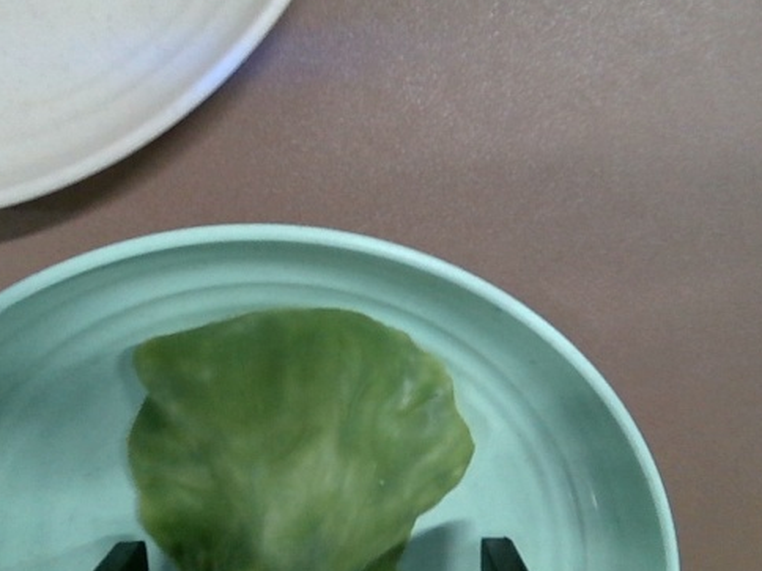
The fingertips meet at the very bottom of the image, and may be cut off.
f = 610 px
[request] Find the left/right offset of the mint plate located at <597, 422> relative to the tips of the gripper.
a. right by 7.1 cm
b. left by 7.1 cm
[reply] a. right by 7.1 cm
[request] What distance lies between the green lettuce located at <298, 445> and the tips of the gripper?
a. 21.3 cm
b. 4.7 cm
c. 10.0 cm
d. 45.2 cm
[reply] b. 4.7 cm
